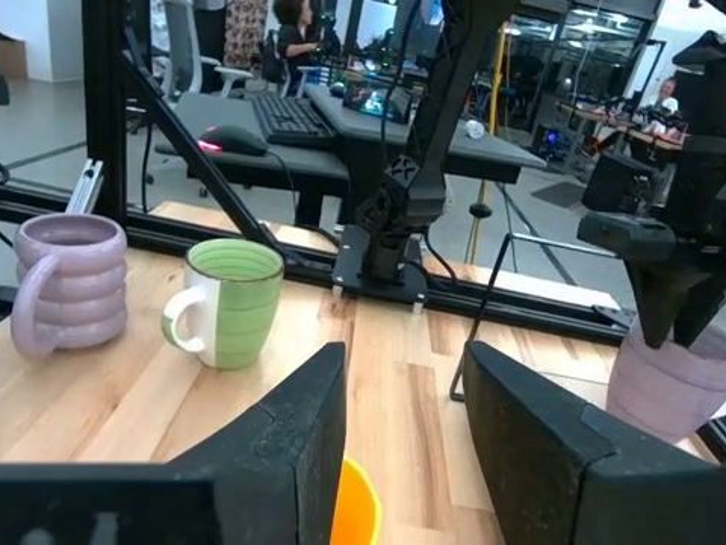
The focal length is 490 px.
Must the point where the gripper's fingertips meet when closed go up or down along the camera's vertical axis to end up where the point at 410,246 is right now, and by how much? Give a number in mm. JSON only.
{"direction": "up", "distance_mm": 62}

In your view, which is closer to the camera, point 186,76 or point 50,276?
point 50,276

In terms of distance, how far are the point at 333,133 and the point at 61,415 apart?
816 mm

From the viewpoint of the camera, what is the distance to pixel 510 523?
81 mm

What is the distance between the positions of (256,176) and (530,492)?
35.59 inches

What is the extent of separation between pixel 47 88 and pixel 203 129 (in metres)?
5.036

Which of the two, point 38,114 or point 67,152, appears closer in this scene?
point 67,152

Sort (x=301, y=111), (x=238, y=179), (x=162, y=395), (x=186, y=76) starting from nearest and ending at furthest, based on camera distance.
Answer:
(x=162, y=395) → (x=238, y=179) → (x=301, y=111) → (x=186, y=76)

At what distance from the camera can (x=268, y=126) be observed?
3.425 ft

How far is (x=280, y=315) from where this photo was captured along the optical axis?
57.5 centimetres

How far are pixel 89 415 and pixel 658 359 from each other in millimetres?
456

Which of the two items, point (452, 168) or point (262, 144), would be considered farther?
point (452, 168)

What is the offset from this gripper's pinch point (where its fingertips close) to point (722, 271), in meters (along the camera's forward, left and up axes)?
(0.240, -0.249, 0.020)

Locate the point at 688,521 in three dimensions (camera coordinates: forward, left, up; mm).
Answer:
(43, -29, -22)

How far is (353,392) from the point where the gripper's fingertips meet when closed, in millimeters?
384

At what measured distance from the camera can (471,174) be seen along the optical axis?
1.081 meters

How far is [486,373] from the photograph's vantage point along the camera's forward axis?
0.089 metres

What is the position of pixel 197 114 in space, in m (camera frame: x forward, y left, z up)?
(1.090, 0.370, 0.353)

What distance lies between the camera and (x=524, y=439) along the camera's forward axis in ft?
0.245

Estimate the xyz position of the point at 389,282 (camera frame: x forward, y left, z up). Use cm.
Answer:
(65.1, -3.5, -1.3)

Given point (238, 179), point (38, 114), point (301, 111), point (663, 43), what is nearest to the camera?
point (238, 179)

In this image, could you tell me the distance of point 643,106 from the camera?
4.782 metres

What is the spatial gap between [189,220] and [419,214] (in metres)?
0.370

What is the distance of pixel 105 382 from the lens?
425 millimetres

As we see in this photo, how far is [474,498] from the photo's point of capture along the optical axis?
0.394m

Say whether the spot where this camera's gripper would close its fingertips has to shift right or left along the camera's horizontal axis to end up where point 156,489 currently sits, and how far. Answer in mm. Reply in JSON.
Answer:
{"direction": "left", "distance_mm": 25}

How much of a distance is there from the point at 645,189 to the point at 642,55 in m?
1.460
